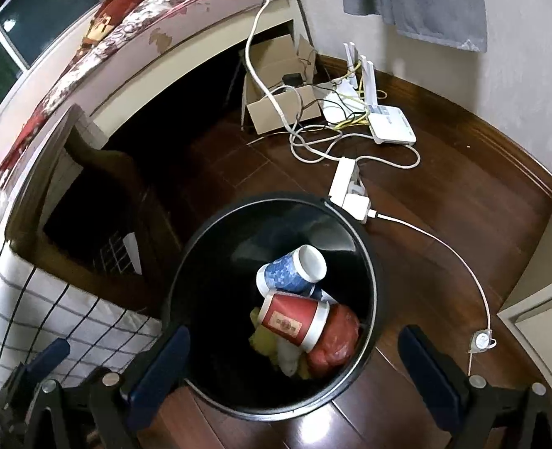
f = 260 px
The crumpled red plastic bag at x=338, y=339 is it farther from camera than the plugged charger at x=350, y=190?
No.
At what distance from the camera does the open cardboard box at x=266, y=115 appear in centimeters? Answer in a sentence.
From the viewpoint of this photo, the open cardboard box at x=266, y=115 is 69.0 cm away.
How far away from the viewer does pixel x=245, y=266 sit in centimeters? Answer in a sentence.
The scene depth at pixel x=245, y=266 is 39.2 cm.
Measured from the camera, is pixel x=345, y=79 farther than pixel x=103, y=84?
Yes.
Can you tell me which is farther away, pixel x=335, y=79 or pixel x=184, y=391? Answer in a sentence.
From the camera's viewpoint, the farther of pixel x=335, y=79 and pixel x=184, y=391 is pixel x=335, y=79.
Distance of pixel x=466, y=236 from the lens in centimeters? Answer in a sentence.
The image puts pixel x=466, y=236 at a depth of 41.0 cm.
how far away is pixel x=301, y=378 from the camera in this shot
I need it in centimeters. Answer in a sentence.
The camera is separated from pixel x=301, y=378 by 32.6 cm.
